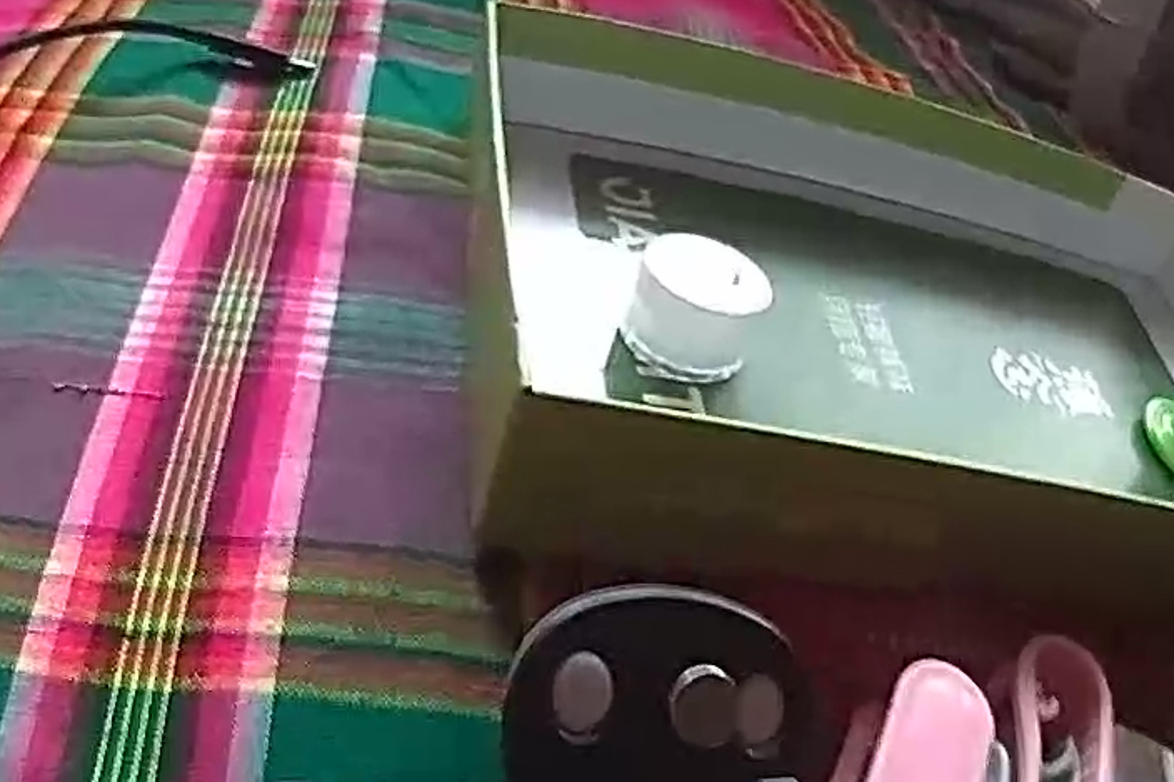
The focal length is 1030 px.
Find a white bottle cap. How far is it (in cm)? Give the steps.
Pixel: (694, 307)
Edges: (634, 289), (751, 328)
Apparent size = sqrt((751 - 634)^2 + (328 - 289)^2) = 123 px
True size: about 2.4 cm
Distance from the camera = focal length * true size / apparent size = 1030 * 2.4 / 123 = 20.1 cm
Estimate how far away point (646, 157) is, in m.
0.256
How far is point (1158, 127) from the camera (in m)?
0.370
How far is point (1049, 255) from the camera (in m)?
0.284
